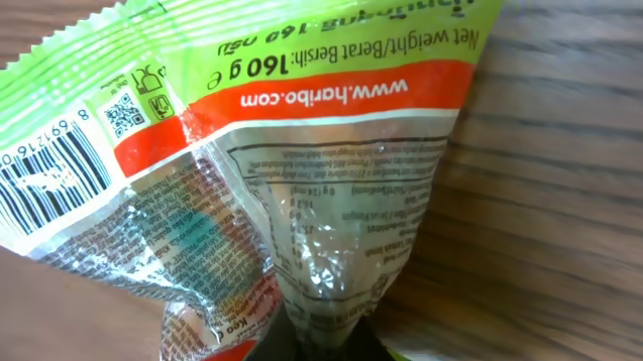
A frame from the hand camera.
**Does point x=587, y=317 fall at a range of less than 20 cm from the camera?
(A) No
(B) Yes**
B

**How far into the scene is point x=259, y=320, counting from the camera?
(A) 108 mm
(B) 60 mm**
A

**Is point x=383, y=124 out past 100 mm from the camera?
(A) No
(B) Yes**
A

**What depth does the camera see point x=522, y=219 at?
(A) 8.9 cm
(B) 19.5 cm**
A

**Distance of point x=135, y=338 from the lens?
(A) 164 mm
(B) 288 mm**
A

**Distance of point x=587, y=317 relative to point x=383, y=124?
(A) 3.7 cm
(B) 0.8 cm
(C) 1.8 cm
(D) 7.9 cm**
D

